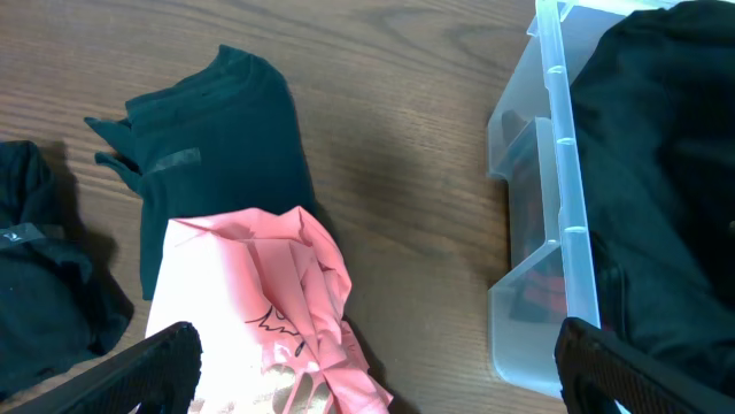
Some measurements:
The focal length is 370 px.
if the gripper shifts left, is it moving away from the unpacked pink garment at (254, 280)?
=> No
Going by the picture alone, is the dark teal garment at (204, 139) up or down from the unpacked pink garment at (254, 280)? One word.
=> Up
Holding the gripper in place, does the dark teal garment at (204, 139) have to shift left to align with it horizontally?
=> No
